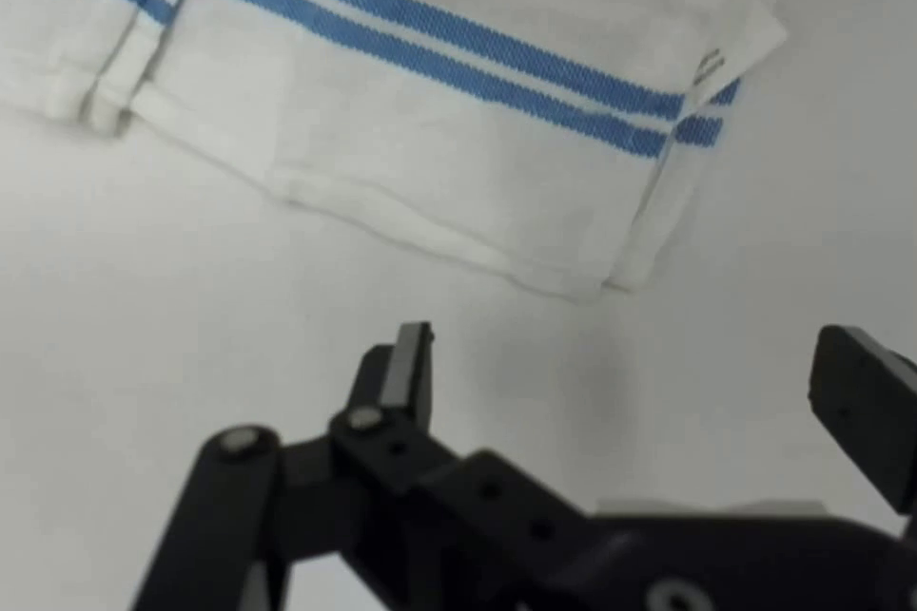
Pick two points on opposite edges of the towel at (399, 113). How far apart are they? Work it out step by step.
Real size ≈ 26.6 cm
Edges: (30, 113), (725, 113)
Size in pixels = 725 - 30 = 695 px
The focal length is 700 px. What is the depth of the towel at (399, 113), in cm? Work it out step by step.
Depth = focal length · real size / size in pixels = 700 · 26.6 / 695 = 26.8 cm
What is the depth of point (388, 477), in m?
0.102
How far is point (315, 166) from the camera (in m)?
0.275
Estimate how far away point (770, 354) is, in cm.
25.2
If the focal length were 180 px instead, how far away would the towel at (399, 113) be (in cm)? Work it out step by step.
Depth = focal length · real size / size in pixels = 180 · 26.6 / 695 = 6.9 cm
